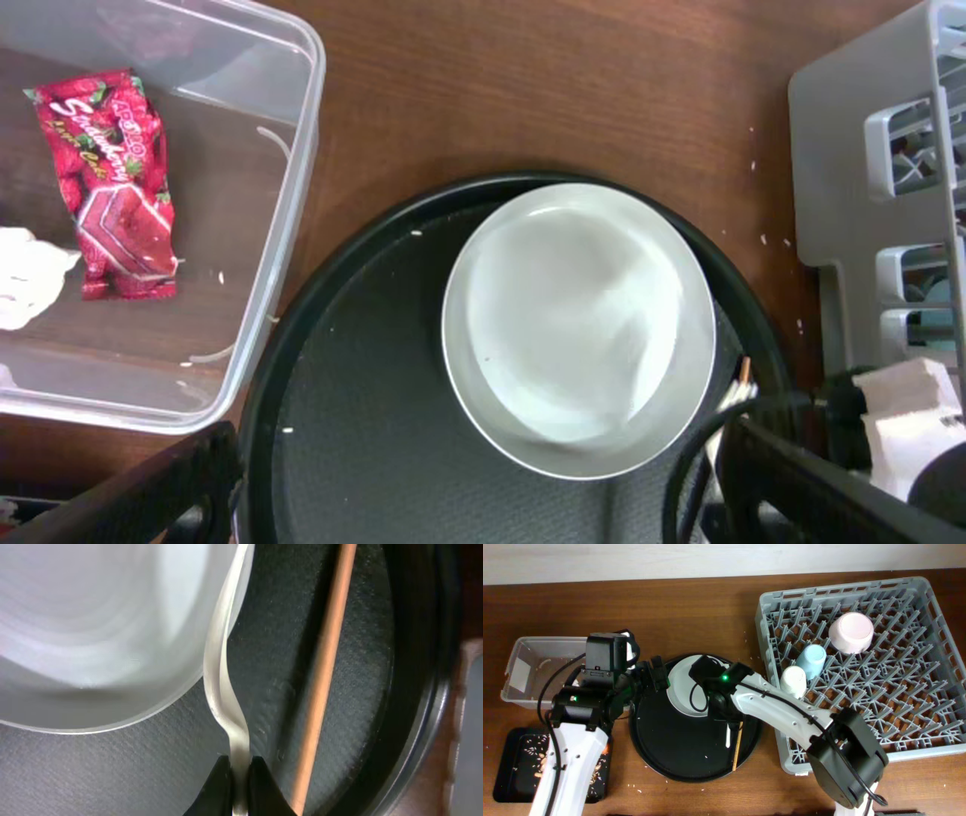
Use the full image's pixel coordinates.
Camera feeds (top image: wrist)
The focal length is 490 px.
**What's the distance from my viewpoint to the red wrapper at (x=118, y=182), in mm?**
I'd estimate 273 millimeters.

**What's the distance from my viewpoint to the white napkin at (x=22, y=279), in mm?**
I'd estimate 253 millimeters.

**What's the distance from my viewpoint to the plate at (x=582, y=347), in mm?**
I'd estimate 329 millimeters.

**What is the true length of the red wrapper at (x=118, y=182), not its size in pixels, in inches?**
It measures roughly 5.1 inches.

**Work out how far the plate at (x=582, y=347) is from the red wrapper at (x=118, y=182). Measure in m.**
It comes to 0.295 meters.

